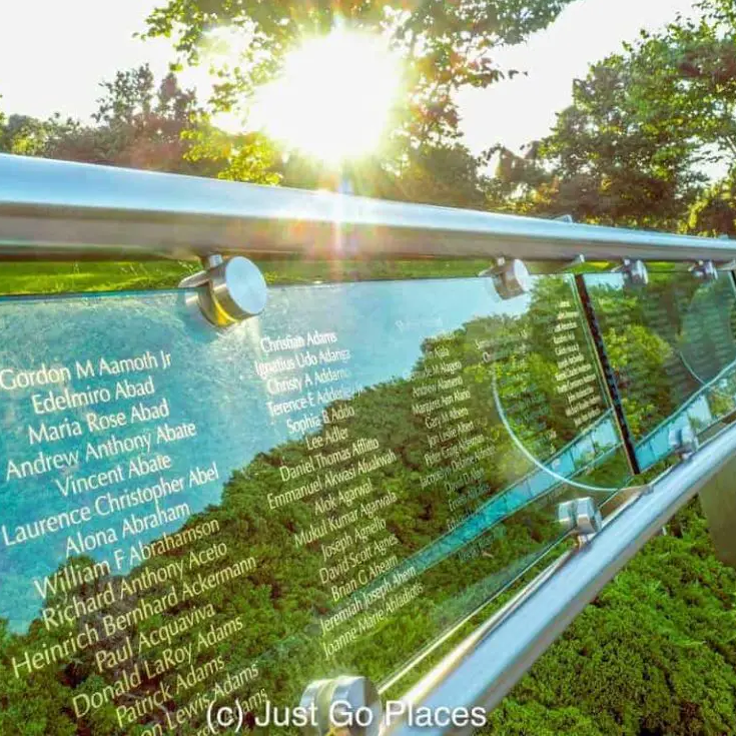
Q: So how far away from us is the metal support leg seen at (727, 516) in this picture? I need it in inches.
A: 135.6 in
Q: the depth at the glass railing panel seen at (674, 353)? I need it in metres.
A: 2.936 m
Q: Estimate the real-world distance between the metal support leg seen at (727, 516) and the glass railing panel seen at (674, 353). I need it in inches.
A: 34.1 in
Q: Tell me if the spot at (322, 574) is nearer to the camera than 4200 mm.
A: Yes
